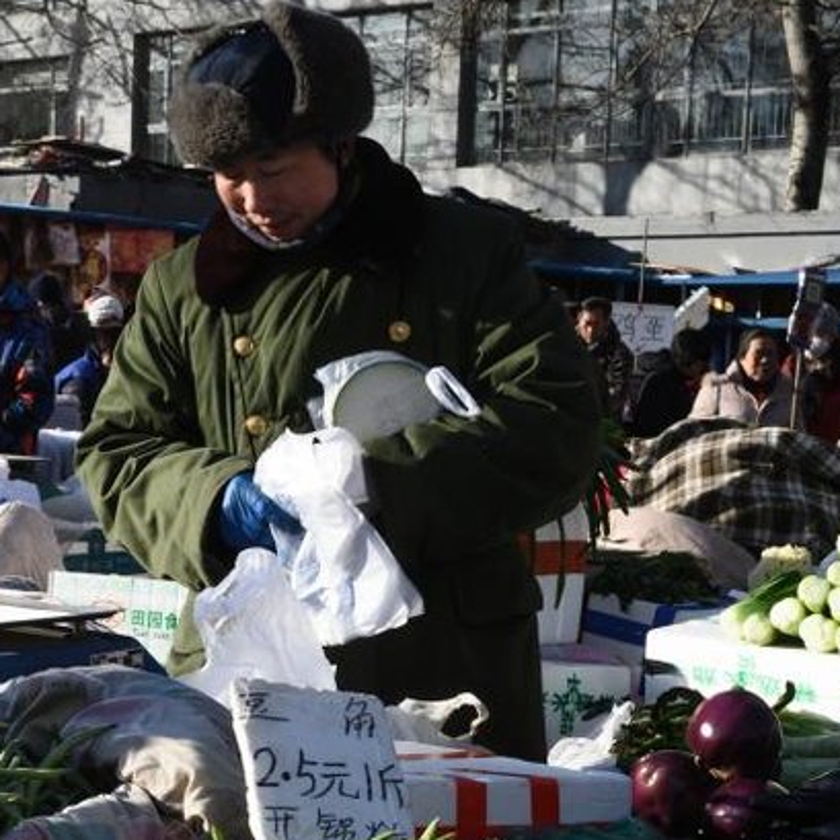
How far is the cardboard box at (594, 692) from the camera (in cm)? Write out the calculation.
Edge pixels: (554, 646), (554, 743)
Actual span ≈ 26.6 cm
Span in the image = 743 - 646 = 97 px
Focal length ≈ 2080 px
Distance from the camera = focal length * actual span / span in the image = 2080 * 26.6 / 97 = 570.4 cm
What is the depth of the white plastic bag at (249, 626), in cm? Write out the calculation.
Edge pixels: (195, 597), (335, 689)
Actual span ≈ 24.8 cm
Span in the image = sqrt((335 - 195)^2 + (689 - 597)^2) = 168 px
Distance from the camera = focal length * actual span / span in the image = 2080 * 24.8 / 168 = 307.0 cm
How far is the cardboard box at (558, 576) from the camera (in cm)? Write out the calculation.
Edge pixels: (574, 507), (573, 644)
Actual span ≈ 36.7 cm
Span in the image = sqrt((574 - 573)^2 + (644 - 507)^2) = 137 px
Distance from the camera = focal length * actual span / span in the image = 2080 * 36.7 / 137 = 557.2 cm
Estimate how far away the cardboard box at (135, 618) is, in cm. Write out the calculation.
Edge pixels: (57, 570), (176, 644)
Actual span ≈ 35.0 cm
Span in the image = sqrt((176 - 57)^2 + (644 - 570)^2) = 140 px
Distance from the camera = focal length * actual span / span in the image = 2080 * 35.0 / 140 = 520.0 cm
